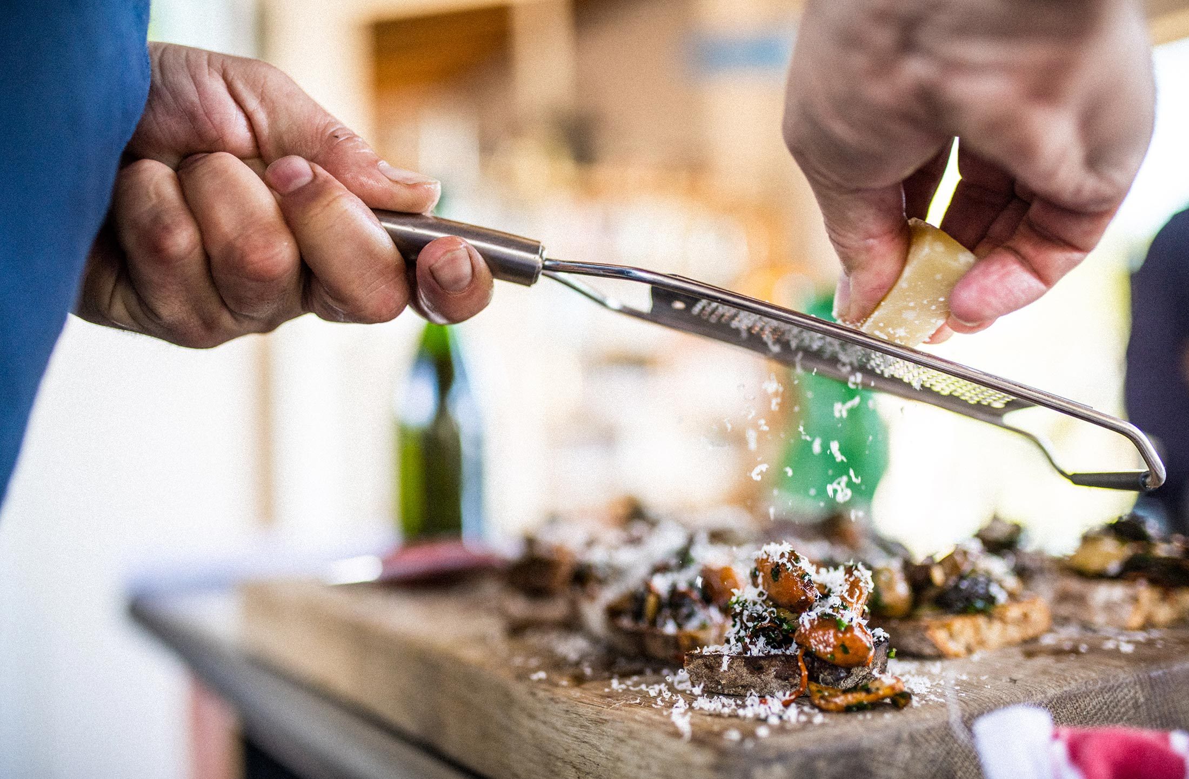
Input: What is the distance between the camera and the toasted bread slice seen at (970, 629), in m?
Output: It's roughly 0.427 meters from the lens.
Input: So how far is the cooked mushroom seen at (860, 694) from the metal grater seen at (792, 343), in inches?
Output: It comes to 4.8 inches.
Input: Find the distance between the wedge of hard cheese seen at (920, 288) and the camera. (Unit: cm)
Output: Looks like 38.1 centimeters.
